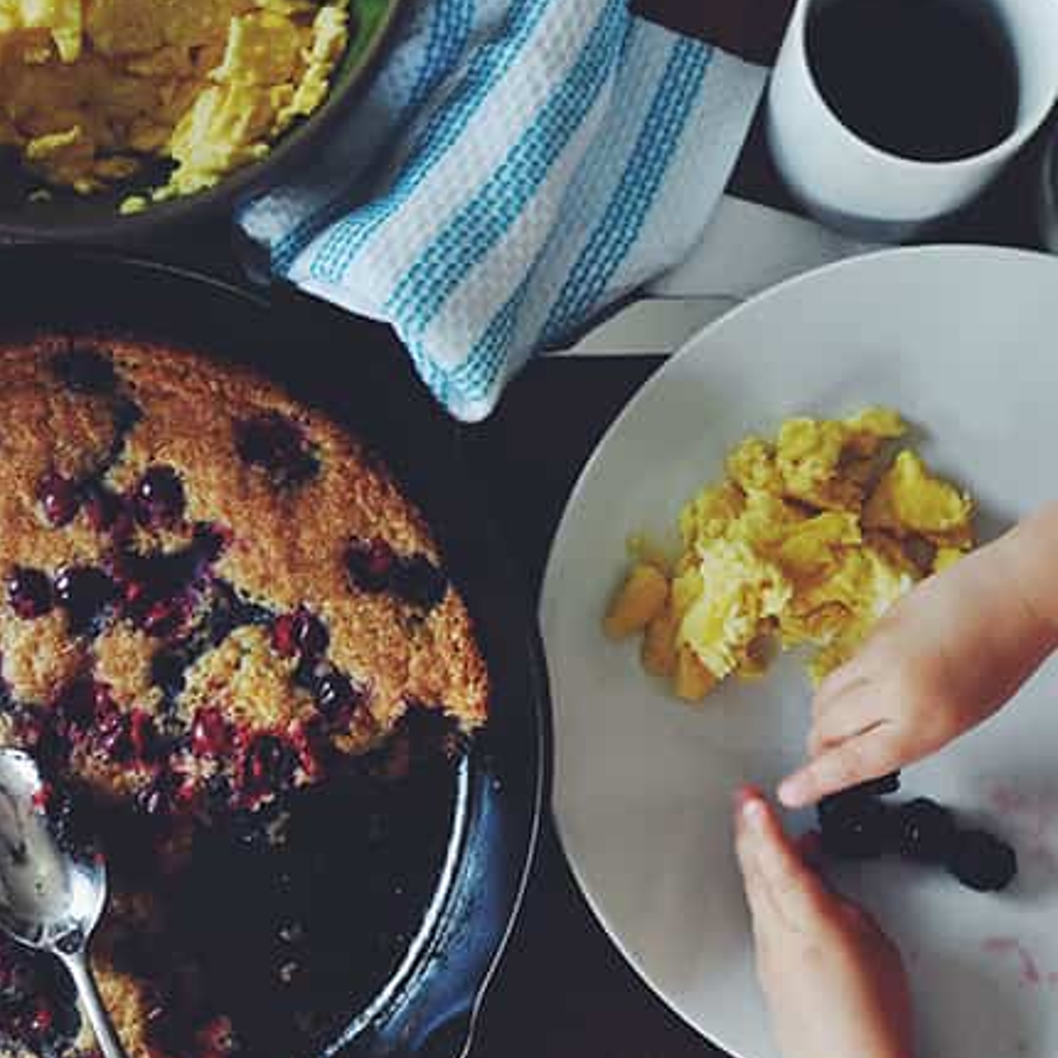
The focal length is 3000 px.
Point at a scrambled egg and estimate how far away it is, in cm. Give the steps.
Location: (793, 552)
Endpoints: (611, 636), (926, 468)
Size in pixels = sqrt((926 - 611)**2 + (636 - 468)**2) = 357 px
Actual size ~ 10.8 cm
Depth = focal length * actual size / size in pixels = 3000 * 10.8 / 357 = 90.8 cm
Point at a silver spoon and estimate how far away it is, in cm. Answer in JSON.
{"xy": [67, 926], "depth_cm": 89.4}
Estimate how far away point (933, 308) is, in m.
0.91
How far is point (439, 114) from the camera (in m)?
0.90
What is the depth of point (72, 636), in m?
0.91
